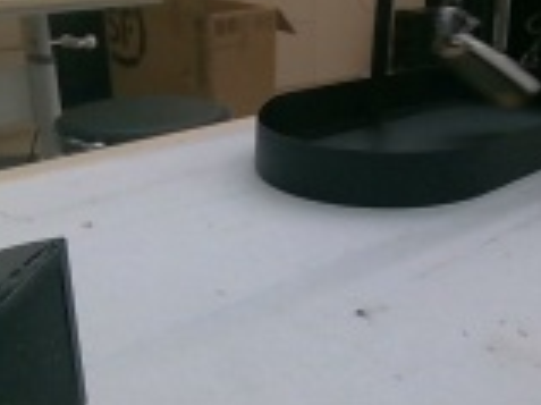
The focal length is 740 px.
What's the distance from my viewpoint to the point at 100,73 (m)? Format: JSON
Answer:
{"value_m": 2.455}
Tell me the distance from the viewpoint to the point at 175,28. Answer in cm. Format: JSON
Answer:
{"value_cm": 224.0}
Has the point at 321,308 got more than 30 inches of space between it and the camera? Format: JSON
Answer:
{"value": false}
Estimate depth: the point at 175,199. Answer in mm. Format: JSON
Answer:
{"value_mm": 397}
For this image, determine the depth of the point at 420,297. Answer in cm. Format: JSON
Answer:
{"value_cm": 28.5}
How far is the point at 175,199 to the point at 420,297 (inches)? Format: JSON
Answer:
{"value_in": 6.3}
